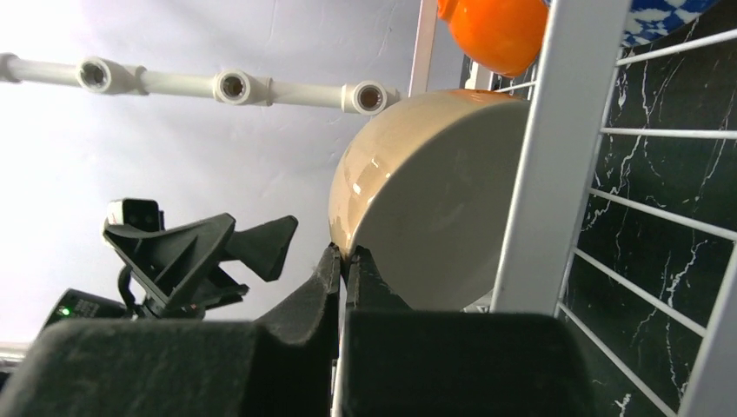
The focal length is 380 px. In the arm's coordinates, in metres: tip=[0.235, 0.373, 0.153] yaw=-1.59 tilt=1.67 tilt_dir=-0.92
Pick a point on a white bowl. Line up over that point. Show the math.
White bowl: pixel (441, 258)
Going straight down, the gripper lands at: (701, 297)
Gap right in the picture ≈ 0.002 m
Gap up in the picture ≈ 0.027 m
Picture right, in the arm's axes = (cos(yaw), sin(yaw)) = (cos(-1.59), sin(-1.59)) = (-0.019, -1.000)
Picture up, in the arm's axes = (-sin(yaw), cos(yaw)) = (1.000, -0.019)
Move = gap right × picture right + gap up × picture up = 0.002 × (-0.019, -1.000) + 0.027 × (1.000, -0.019) = (0.027, -0.003) m
Goal = tip + move = (0.235, 0.373) + (0.027, -0.003) = (0.262, 0.370) m
Distance to move = √(0.027² + (-0.003)²) = 0.027 m
Lined up before moving (within 0.02 m)? 0.027 ≥ 0.02, so no
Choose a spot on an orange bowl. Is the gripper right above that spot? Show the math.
Orange bowl: pixel (497, 26)
Going straight down, the gripper lands at: (701, 297)
Gap right in the picture ≈ 0.136 m (as if seen from straight overhead; perspective puts the point's pixel left of the landing spot)
Gap up in the picture ≈ 0.062 m
Picture right, in the arm's axes = (cos(yaw), sin(yaw)) = (cos(-1.59), sin(-1.59)) = (-0.019, -1.000)
Picture up, in the arm's axes = (-sin(yaw), cos(yaw)) = (1.000, -0.019)
Move = gap right × picture right + gap up × picture up = 0.136 × (-0.019, -1.000) + 0.062 × (1.000, -0.019) = (0.059, -0.137) m
Goal = tip + move = (0.235, 0.373) + (0.059, -0.137) = (0.294, 0.236) m
Distance to move = √(0.059² + (-0.137)²) = 0.149 m
Lined up (within 0.02 m)? 0.149 ≥ 0.02, so no
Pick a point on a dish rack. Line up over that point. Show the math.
Dish rack: pixel (569, 82)
Going straight down, the gripper lands at: (701, 297)
Gap right in the picture ≈ 0.046 m (as if seen from straight overhead; perspective puts the point's pixel left of the landing spot)
Gap up in the picture ≈ -0.080 m (as if seen from straight overhead; perspective puts the point's pixel above the landing spot)
Picture right, in the arm's axes = (cos(yaw), sin(yaw)) = (cos(-1.59), sin(-1.59)) = (-0.019, -1.000)
Picture up, in the arm's axes = (-sin(yaw), cos(yaw)) = (1.000, -0.019)
Move = gap right × picture right + gap up × picture up = 0.046 × (-0.019, -1.000) + (-0.080) × (1.000, -0.019) = (-0.081, -0.044) m
Goal = tip + move = (0.235, 0.373) + (-0.081, -0.044) = (0.154, 0.329) m
Distance to move = √((-0.081)² + (-0.044)²) = 0.092 m
Lined up before moving (within 0.02 m)? 0.092 ≥ 0.02, so no
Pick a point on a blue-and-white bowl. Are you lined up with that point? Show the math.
Blue-and-white bowl: pixel (659, 16)
Going straight down, the gripper lands at: (701, 297)
Gap right in the picture ≈ 0.089 m (as if seen from straight overhead; perspective puts the point's pixel left of the landing spot)
Gap up in the picture ≈ -0.037 m (as if seen from straight overhead; perspective puts the point's pixel above the landing spot)
Picture right, in the arm's axes = (cos(yaw), sin(yaw)) = (cos(-1.59), sin(-1.59)) = (-0.019, -1.000)
Picture up, in the arm's axes = (-sin(yaw), cos(yaw)) = (1.000, -0.019)
Move = gap right × picture right + gap up × picture up = 0.089 × (-0.019, -1.000) + (-0.037) × (1.000, -0.019) = (-0.039, -0.088) m
Goal = tip + move = (0.235, 0.373) + (-0.039, -0.088) = (0.196, 0.285) m
Distance to move = √((-0.039)² + (-0.088)²) = 0.096 m
Lined up (within 0.02 m)? 0.096 ≥ 0.02, so no
